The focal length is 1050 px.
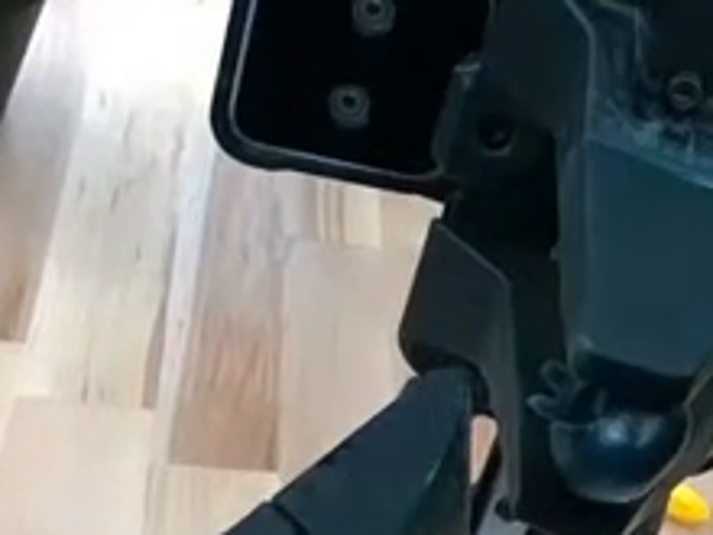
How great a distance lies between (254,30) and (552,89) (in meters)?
0.067

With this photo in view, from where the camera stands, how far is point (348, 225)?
1.583ft

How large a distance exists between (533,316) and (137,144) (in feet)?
1.184

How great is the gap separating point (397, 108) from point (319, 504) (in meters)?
0.131

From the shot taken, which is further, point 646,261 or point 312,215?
point 312,215

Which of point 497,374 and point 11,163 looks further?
point 11,163

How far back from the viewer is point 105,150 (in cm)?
47.6

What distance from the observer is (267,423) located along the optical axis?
39.9cm

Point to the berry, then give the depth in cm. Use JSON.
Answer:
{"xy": [604, 439], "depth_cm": 10.2}

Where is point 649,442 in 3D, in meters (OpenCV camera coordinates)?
(0.029, 0.017, 0.101)

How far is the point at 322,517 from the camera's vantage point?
0.074m

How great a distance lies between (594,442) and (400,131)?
0.354ft

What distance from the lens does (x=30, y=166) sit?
1.504 ft

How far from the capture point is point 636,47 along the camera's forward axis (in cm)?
14.4

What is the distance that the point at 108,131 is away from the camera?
0.485m

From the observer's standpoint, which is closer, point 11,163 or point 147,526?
point 147,526

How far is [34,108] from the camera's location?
0.482m

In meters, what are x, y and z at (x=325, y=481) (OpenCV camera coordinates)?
(-0.002, 0.016, 0.080)
